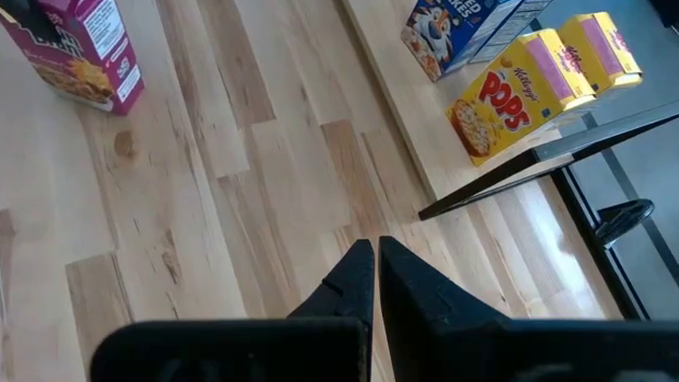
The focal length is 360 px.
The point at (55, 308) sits 11.8 in from the camera.
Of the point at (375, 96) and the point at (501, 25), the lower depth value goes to the point at (501, 25).
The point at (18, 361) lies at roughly 11.2 in from the camera.
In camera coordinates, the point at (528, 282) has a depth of 16.1 in.
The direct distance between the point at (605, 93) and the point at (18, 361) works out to 21.1 in.
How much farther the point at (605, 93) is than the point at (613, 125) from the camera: 1.9 in.
